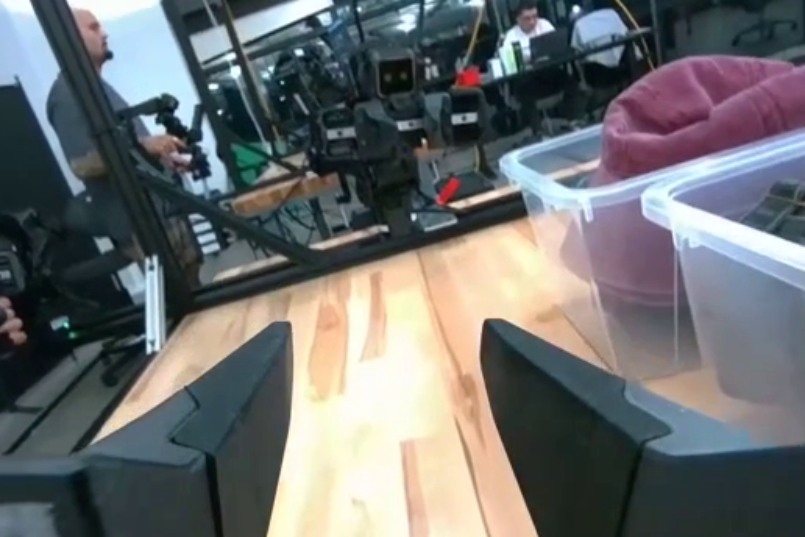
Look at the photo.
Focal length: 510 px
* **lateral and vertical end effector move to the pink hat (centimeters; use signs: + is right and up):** [23.5, 3.1]
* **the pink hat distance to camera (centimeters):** 38.4
